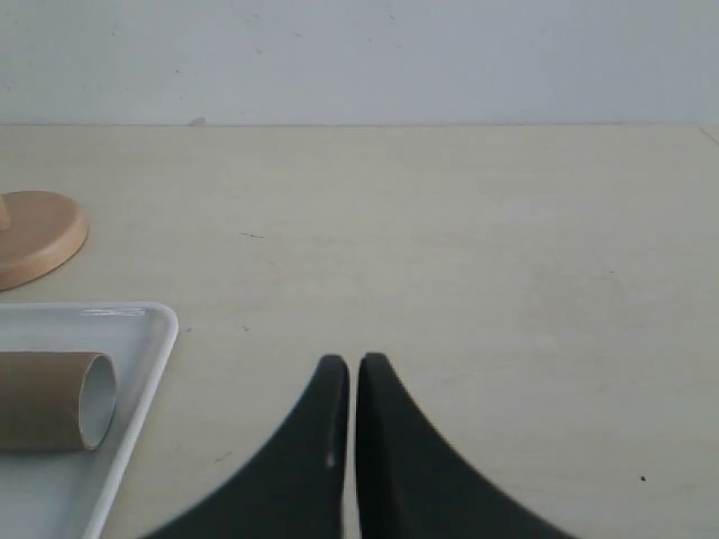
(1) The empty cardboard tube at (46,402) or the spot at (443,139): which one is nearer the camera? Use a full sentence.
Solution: Of the empty cardboard tube at (46,402) and the spot at (443,139), the lower depth value goes to the empty cardboard tube at (46,402).
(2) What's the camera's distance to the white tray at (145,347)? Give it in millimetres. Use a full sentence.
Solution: The white tray at (145,347) is at a depth of 373 mm.
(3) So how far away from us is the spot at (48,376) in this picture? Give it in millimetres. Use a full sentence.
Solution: The spot at (48,376) appears at a camera distance of 289 mm.
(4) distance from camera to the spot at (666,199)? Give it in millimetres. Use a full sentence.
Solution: The spot at (666,199) sits 523 mm from the camera.
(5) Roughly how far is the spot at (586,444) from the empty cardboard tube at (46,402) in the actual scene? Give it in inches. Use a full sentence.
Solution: The estimated distance from the empty cardboard tube at (46,402) to the spot at (586,444) is 11.3 in.
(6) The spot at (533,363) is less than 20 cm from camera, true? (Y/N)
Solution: N
